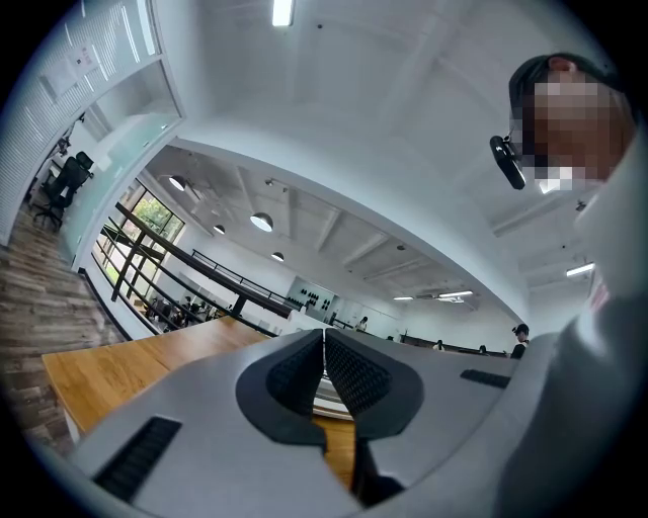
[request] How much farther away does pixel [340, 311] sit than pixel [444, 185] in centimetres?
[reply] 478
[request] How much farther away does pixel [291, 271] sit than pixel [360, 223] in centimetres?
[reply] 246
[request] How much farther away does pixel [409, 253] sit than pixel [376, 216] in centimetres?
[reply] 282
